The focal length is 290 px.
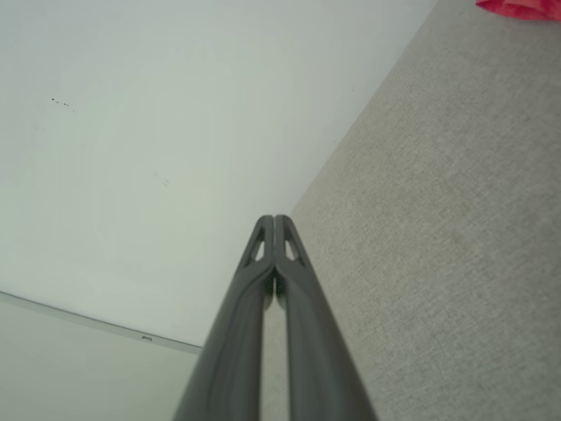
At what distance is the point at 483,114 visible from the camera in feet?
0.651

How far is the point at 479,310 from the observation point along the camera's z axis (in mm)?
157

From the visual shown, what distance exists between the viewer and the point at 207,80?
0.547 meters

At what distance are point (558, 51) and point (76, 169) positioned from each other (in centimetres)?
82.0

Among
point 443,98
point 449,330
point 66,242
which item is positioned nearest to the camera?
point 449,330

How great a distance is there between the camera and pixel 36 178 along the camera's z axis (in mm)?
668

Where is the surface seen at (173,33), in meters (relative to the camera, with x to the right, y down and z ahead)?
(-0.195, -0.323, 0.500)

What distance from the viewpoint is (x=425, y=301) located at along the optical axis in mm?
188

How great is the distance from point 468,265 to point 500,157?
0.070m

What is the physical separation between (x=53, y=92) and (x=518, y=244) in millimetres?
765

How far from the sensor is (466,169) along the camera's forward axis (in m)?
0.194

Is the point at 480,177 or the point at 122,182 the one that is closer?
the point at 480,177

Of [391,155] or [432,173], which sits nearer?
[432,173]

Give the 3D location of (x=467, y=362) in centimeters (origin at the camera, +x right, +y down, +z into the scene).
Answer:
(10.1, 8.3, 15.3)

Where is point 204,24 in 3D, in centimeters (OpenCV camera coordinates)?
(-13.5, -33.2, 49.2)

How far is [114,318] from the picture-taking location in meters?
0.999

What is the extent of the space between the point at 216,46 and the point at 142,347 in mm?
1083

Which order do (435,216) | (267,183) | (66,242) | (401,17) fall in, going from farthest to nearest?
(66,242) → (267,183) → (401,17) → (435,216)

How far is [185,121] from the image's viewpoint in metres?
0.593

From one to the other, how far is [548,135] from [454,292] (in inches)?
4.04

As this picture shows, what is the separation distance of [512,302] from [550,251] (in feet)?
0.102

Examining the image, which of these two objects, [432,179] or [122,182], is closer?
[432,179]

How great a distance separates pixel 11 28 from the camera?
481 mm
